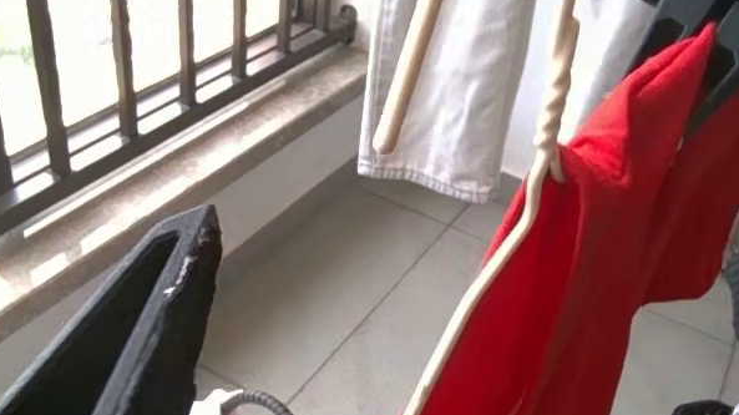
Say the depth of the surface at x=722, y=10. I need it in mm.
280 millimetres.
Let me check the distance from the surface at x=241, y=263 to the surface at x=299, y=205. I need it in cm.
16.8 centimetres.
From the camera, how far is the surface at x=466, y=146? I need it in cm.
98.2 centimetres.
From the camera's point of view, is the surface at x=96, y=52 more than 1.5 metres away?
No.
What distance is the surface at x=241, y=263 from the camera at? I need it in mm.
1443 millimetres.
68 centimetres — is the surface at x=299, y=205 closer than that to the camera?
No.
